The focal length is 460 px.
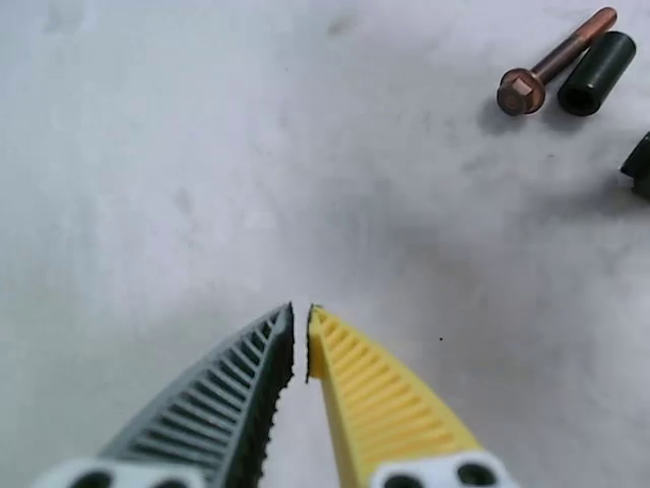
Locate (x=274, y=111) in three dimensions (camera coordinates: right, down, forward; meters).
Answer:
(-0.023, -0.060, 0.210)

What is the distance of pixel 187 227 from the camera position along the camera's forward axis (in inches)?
7.57

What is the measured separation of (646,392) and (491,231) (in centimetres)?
7.5

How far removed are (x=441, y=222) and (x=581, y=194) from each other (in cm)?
5.6

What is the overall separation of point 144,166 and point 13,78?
95 mm

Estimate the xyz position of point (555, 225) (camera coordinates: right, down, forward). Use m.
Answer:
(0.089, -0.007, 0.178)

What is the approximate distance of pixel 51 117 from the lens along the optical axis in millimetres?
220

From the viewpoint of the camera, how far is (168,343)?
17.5cm

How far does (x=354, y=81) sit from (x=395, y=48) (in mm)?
26

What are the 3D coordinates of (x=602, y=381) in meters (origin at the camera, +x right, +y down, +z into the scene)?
(0.094, 0.047, 0.157)

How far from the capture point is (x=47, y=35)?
241 millimetres

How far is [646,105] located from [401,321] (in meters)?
0.140

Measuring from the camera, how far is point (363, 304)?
0.174m

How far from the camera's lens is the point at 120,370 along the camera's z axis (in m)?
0.173

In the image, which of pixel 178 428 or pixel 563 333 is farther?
pixel 563 333

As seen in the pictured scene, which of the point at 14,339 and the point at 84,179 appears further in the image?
the point at 84,179

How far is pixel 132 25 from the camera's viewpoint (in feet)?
0.778

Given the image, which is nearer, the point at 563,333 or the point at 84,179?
the point at 563,333

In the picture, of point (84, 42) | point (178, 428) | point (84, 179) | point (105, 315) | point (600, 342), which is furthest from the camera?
point (84, 42)

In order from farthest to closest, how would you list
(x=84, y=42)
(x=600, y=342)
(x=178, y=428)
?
(x=84, y=42), (x=600, y=342), (x=178, y=428)

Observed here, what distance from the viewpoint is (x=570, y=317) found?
0.542 feet

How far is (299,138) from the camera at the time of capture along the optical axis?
203mm
